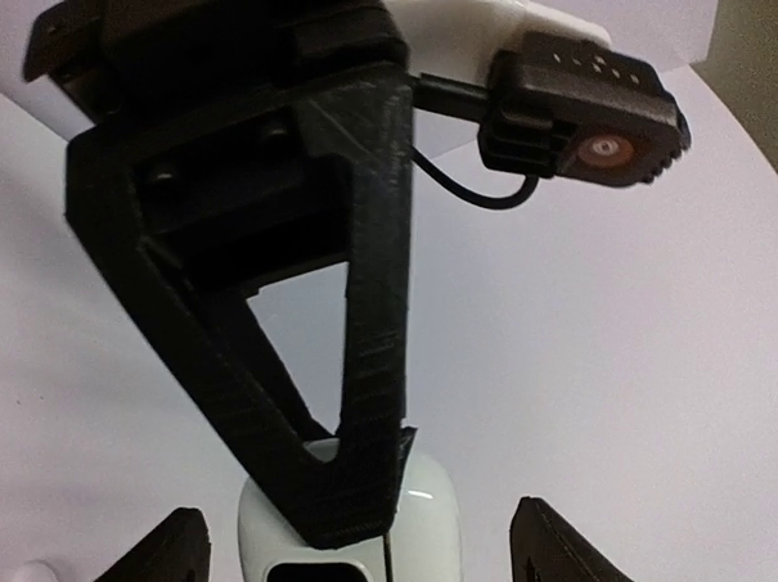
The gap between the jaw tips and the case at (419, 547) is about 25 mm.
